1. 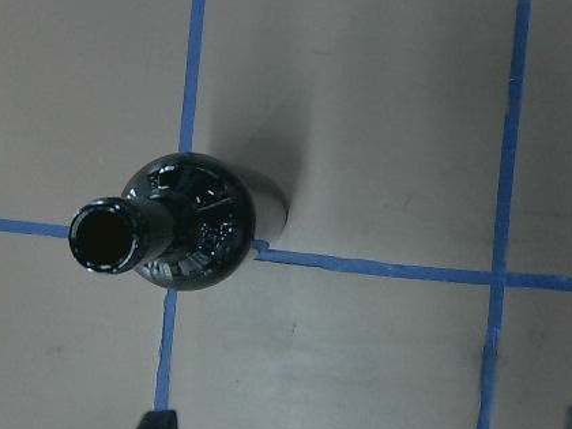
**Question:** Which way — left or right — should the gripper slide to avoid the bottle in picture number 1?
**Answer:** Right

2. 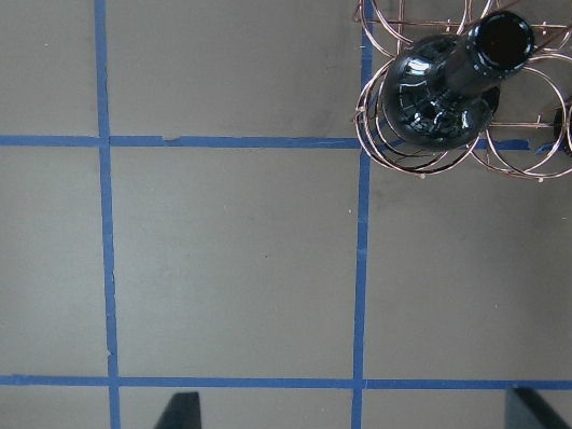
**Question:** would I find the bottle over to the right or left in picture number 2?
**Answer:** Right

